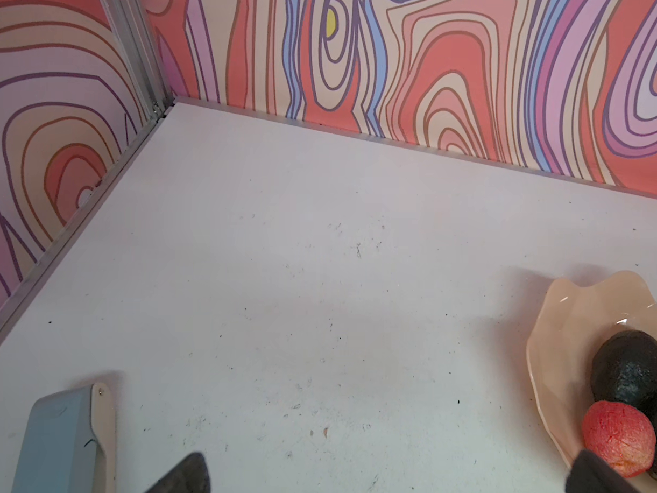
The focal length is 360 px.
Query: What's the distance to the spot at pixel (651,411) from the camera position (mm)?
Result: About 286 mm
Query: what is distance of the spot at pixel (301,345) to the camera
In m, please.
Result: About 0.373 m
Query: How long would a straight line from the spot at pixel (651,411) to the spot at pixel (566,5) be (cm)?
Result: About 45.2 cm
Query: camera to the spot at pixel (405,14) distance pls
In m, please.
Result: About 0.484 m
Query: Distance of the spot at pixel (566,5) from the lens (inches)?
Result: About 17.0 in
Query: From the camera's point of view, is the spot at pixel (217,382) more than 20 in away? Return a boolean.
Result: False
